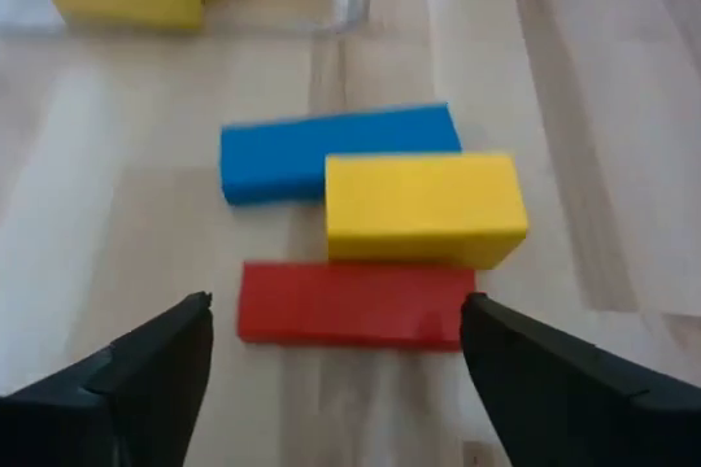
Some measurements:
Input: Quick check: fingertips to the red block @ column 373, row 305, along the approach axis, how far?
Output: 0.022 m.
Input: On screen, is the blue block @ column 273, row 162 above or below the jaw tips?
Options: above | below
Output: above
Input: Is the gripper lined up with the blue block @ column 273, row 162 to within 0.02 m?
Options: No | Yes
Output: No
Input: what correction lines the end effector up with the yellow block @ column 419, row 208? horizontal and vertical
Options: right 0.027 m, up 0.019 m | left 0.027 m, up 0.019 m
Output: right 0.027 m, up 0.019 m
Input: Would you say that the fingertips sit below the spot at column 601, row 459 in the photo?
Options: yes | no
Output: no
